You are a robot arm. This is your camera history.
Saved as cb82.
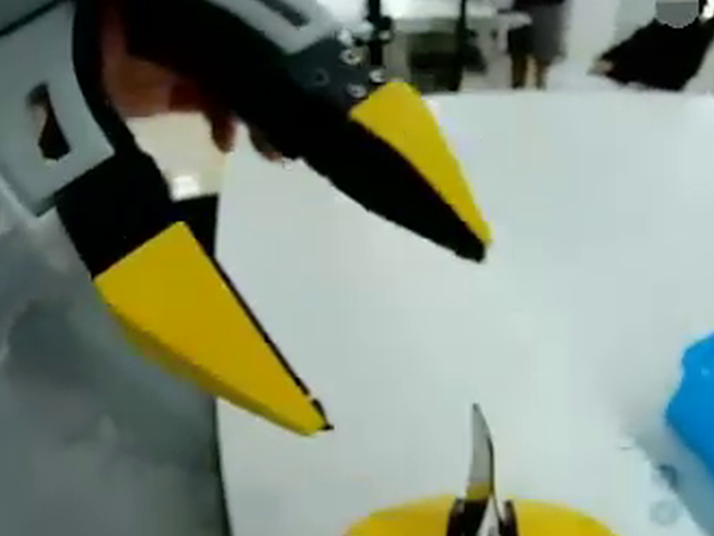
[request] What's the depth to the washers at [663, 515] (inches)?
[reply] ~6.8 inches
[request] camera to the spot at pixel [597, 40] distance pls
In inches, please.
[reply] ~116.8 inches
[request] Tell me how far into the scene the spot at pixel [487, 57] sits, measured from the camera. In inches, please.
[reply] ~81.2 inches
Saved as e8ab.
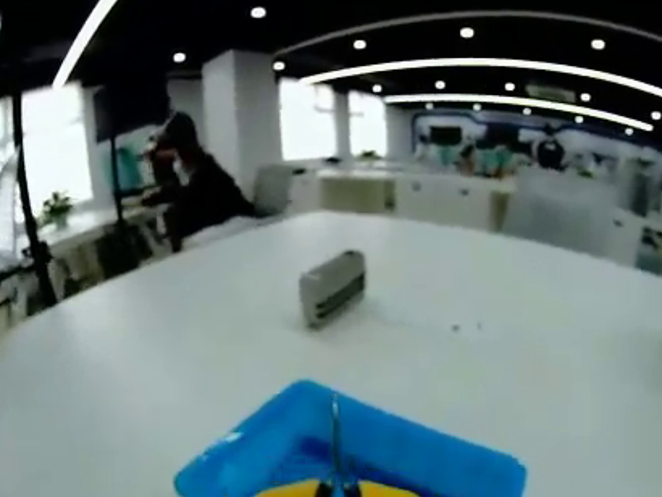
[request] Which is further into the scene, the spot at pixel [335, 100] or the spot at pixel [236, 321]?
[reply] the spot at pixel [335, 100]
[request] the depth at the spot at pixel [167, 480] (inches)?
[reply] ~7.5 inches
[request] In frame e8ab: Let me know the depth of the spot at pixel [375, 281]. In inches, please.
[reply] ~21.6 inches
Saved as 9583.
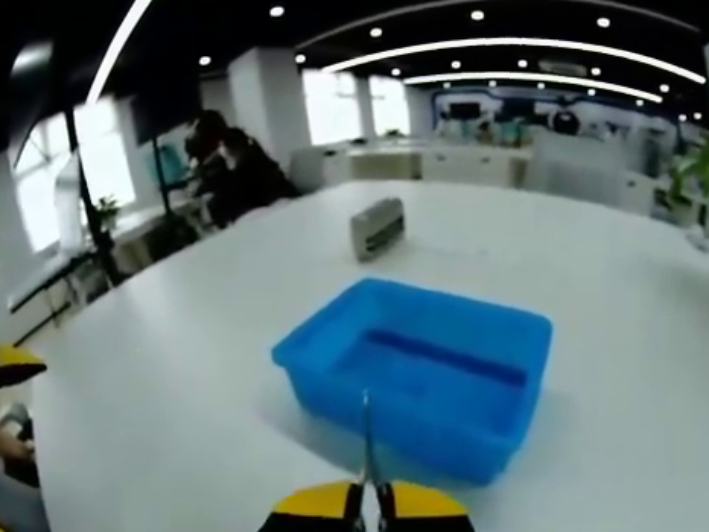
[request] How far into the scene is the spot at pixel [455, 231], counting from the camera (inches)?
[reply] ~21.5 inches
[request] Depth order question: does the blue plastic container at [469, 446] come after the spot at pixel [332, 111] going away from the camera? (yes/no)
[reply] no
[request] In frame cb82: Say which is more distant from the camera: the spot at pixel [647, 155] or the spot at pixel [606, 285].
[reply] the spot at pixel [647, 155]
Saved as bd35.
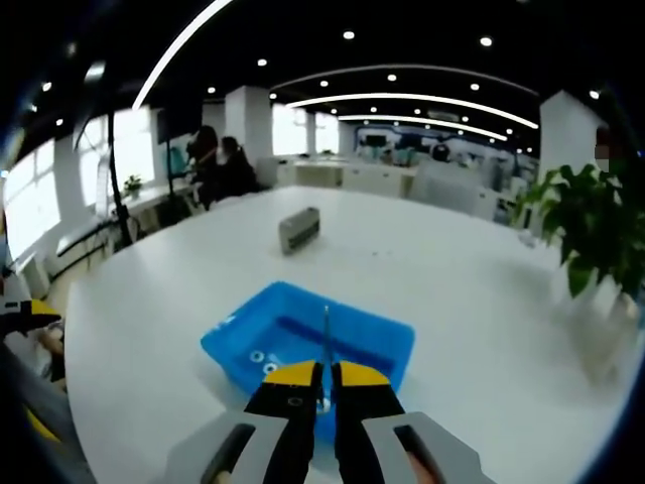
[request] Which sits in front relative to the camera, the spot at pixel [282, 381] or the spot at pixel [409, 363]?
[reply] the spot at pixel [282, 381]
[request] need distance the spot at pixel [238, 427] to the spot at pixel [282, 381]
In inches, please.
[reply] ~1.3 inches
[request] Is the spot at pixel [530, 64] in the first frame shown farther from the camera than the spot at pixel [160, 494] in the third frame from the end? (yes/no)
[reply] yes
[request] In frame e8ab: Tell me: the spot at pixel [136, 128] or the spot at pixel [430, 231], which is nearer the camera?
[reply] the spot at pixel [430, 231]
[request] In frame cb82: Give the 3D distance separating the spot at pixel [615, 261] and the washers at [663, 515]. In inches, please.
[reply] ~8.9 inches
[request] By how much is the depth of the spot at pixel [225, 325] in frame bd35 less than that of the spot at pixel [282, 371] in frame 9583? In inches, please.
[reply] 3.2 inches
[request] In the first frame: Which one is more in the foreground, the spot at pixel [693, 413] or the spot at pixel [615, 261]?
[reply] the spot at pixel [693, 413]
